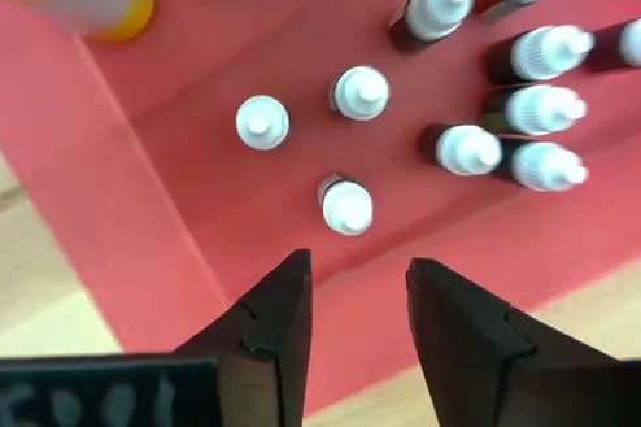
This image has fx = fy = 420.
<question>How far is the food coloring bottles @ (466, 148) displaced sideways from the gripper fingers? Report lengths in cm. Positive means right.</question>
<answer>3.6</answer>
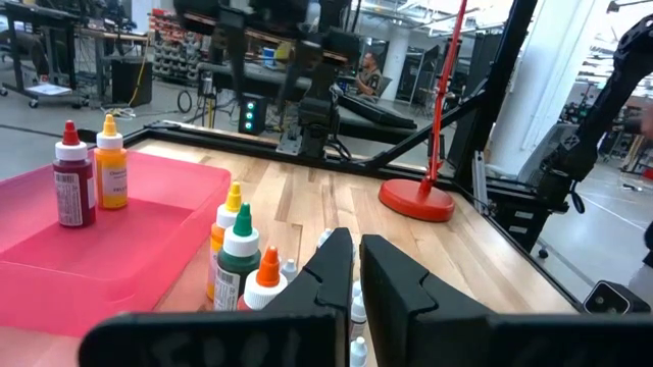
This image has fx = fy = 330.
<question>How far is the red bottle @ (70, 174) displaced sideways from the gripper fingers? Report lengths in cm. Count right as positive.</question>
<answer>-30.3</answer>
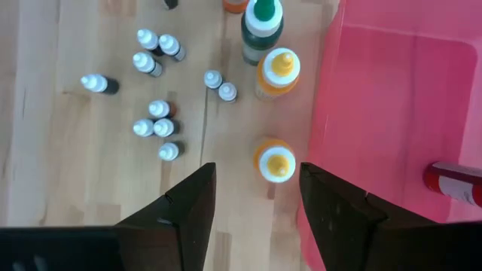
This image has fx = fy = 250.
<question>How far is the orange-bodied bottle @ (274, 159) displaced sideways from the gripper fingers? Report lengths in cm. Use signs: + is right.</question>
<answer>1.4</answer>
